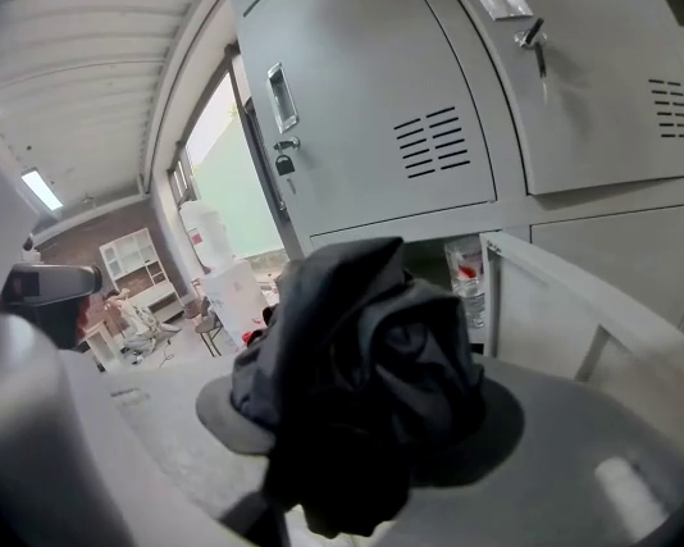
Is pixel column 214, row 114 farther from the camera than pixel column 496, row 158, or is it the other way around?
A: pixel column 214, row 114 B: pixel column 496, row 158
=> A: pixel column 214, row 114
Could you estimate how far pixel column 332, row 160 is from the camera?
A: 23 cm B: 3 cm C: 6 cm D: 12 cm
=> A: 23 cm
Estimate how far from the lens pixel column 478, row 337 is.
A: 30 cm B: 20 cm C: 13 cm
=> A: 30 cm
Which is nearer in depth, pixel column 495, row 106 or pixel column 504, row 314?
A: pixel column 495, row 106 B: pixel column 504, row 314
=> A: pixel column 495, row 106
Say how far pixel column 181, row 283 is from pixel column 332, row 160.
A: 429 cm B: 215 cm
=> A: 429 cm
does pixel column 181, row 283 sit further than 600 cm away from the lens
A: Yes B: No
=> B: No
